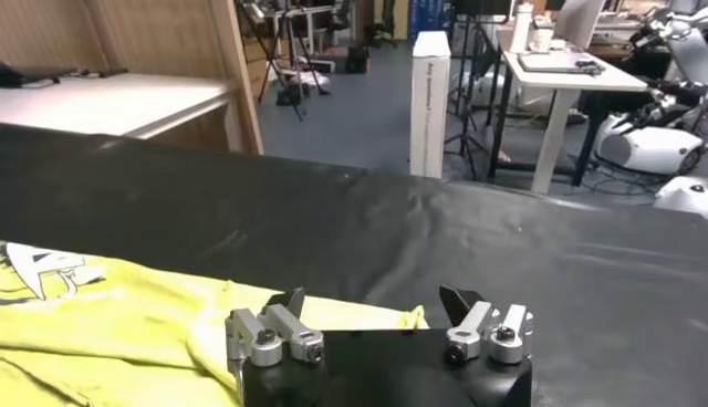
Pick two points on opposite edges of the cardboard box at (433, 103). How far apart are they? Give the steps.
Real span ≈ 11.0 cm
Edge pixels: (412, 103), (446, 104)
Span in pixels = √((446 - 412)² + (104 - 103)²) = 34 px
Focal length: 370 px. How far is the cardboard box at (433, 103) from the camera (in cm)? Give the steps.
Depth = focal length · real span / span in pixels = 370 · 11.0 / 34 = 119.7 cm
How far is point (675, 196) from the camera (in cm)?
161.8
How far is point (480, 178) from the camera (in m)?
2.277
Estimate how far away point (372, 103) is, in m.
3.795
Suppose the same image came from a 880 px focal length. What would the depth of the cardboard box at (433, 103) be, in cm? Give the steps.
Depth = focal length · real span / span in pixels = 880 · 11.0 / 34 = 284.7 cm
